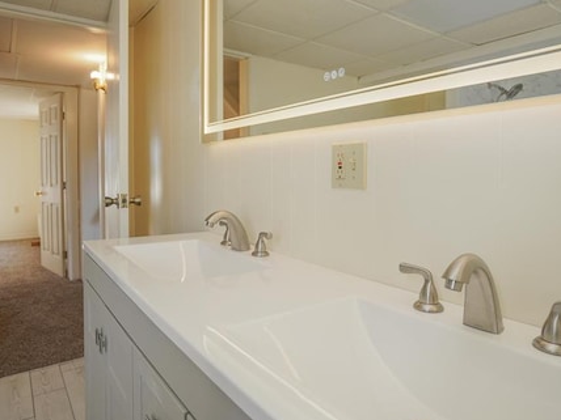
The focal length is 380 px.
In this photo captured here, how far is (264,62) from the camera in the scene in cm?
124

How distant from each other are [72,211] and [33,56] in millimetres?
1558

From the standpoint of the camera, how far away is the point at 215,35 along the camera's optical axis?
1430 mm

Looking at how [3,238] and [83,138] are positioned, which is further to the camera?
[3,238]

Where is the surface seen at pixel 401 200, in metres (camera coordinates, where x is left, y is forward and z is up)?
(-0.25, 0.79, 0.02)

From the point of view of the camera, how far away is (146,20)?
2.16m

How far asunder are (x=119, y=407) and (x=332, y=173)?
783 mm

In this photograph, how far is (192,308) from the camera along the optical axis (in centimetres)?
70

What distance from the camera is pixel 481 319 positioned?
0.60m

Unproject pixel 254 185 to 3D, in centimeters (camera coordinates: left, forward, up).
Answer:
(8, 126, 9)

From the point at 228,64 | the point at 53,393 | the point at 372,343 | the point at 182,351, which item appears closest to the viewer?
the point at 182,351

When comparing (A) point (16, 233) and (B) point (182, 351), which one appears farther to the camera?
(A) point (16, 233)

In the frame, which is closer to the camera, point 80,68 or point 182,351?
point 182,351

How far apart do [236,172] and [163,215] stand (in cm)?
82

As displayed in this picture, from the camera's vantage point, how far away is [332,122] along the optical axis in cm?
95

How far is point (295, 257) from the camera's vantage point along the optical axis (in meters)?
1.10

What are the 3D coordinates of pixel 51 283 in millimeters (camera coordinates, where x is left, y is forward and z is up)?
(2225, 3800, -704)

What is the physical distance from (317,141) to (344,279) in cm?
36

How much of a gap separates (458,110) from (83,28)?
226cm

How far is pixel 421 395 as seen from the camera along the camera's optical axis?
1.99 ft

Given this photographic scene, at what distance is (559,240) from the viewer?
578mm

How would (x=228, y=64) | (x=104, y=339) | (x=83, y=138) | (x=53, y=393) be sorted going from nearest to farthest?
(x=104, y=339) → (x=228, y=64) → (x=53, y=393) → (x=83, y=138)

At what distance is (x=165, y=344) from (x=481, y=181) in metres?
0.61
